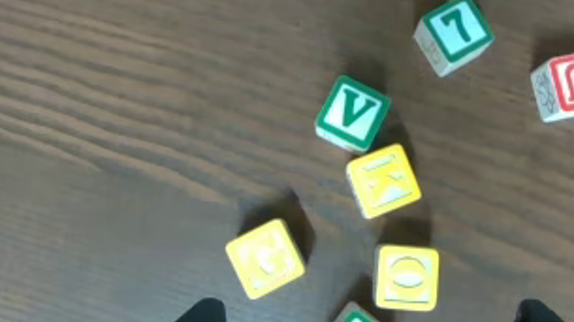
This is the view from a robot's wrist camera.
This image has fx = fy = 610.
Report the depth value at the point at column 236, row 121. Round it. roughly 0.34 meters
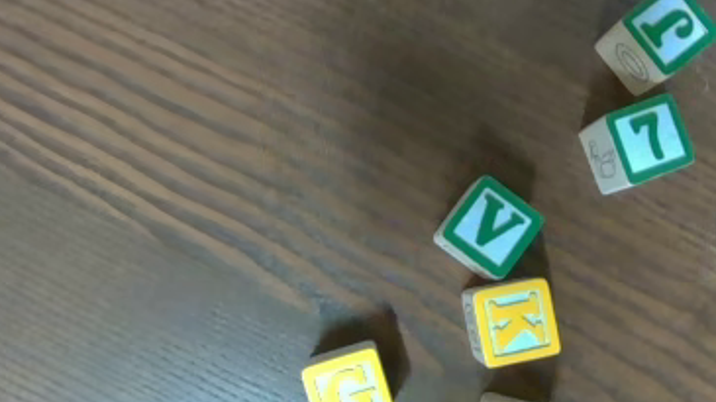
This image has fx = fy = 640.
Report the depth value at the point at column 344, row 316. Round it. roughly 0.27 meters
